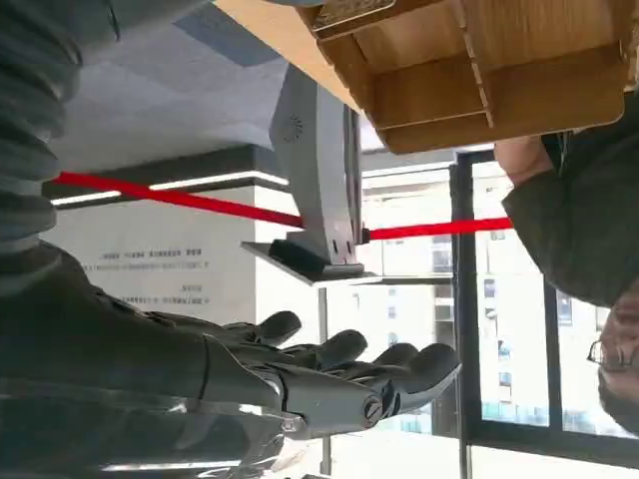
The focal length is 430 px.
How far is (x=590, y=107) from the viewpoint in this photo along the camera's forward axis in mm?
318

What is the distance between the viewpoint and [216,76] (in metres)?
2.246

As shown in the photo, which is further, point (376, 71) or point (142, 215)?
point (142, 215)

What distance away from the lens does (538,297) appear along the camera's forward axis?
3.335 m

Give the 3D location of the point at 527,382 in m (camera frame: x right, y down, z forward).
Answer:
(1.663, 1.146, 3.323)

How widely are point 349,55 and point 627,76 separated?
208 millimetres

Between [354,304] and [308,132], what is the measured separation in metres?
2.871

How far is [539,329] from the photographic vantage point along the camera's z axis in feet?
10.864

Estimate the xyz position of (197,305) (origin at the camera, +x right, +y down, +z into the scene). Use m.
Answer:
(-1.002, 0.550, 3.628)

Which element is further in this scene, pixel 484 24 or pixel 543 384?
pixel 543 384

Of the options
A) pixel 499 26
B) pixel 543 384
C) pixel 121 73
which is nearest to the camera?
pixel 499 26

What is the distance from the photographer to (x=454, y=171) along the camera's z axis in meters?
3.701

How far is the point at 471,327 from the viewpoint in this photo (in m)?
3.506

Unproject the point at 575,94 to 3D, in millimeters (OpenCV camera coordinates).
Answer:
(201, -114, 325)

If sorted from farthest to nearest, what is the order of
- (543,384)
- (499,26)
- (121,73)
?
1. (543,384)
2. (121,73)
3. (499,26)

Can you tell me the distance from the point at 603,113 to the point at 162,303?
12.814 feet

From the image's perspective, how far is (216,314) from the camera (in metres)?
3.517

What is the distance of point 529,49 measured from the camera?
0.335m

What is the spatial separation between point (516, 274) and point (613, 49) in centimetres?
343.7

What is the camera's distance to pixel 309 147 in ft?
4.820

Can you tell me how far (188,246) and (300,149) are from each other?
2.515 m

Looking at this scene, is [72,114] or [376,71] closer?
[376,71]

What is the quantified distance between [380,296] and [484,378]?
1.138 metres
